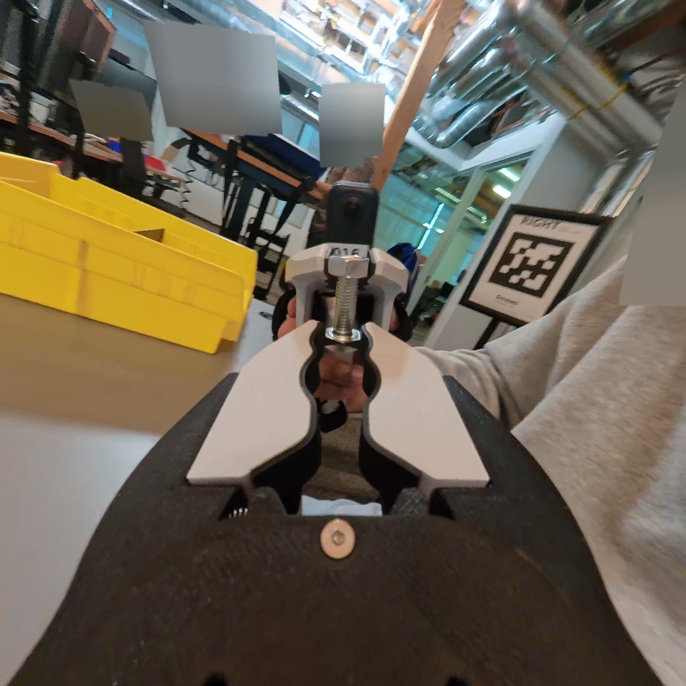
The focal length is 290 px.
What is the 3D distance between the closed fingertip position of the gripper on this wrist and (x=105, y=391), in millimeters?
202

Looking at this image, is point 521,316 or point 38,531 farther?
point 521,316

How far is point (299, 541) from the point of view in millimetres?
50

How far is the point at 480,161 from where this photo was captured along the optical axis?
3.443 meters

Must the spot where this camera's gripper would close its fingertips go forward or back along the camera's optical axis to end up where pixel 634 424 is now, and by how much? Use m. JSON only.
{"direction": "forward", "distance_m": 0.056}

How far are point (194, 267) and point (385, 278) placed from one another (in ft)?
0.740

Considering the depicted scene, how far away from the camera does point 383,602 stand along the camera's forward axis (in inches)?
1.69

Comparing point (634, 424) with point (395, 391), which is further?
point (634, 424)

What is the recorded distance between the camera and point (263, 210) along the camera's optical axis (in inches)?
93.31

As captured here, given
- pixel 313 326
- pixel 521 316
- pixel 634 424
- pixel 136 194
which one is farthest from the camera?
pixel 136 194

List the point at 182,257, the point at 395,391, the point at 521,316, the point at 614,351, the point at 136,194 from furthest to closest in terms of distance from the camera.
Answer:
the point at 136,194
the point at 521,316
the point at 182,257
the point at 614,351
the point at 395,391

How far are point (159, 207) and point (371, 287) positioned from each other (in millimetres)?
3762

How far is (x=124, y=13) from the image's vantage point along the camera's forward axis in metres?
4.447

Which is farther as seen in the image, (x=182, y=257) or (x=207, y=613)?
(x=182, y=257)

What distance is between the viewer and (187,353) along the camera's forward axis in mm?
313

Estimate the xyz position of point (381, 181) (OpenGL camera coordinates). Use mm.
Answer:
(345, 1450, -2588)

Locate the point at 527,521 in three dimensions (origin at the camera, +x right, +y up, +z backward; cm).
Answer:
(3.6, -3.5, -5.6)

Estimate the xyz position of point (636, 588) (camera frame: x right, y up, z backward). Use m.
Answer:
(0.172, -0.144, -0.169)

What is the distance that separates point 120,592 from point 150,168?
4.425 meters

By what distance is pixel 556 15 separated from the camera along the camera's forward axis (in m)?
1.712

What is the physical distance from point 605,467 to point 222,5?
5.543 meters

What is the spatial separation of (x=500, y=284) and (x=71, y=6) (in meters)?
1.473

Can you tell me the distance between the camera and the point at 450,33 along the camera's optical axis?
221.7 cm

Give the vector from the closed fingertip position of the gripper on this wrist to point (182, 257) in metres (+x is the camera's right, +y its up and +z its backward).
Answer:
(-0.151, 0.072, -0.129)

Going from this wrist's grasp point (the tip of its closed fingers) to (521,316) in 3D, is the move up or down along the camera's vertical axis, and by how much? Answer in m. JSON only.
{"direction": "up", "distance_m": 0.062}

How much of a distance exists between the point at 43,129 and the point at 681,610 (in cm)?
312.2

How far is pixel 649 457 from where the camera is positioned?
189mm
